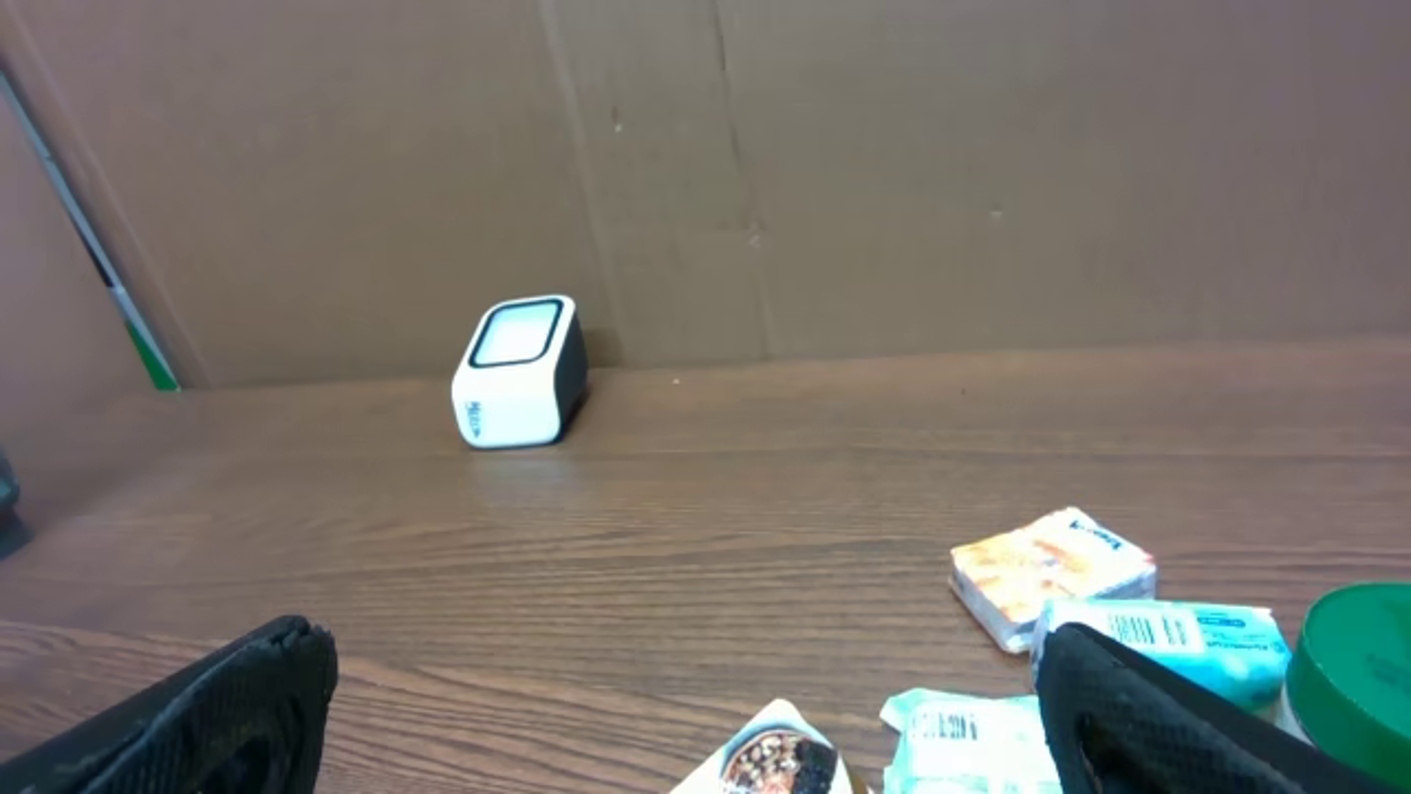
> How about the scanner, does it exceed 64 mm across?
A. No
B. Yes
B.
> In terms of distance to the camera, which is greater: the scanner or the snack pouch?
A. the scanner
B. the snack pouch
A.
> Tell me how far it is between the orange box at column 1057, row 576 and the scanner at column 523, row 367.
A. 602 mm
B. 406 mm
B.
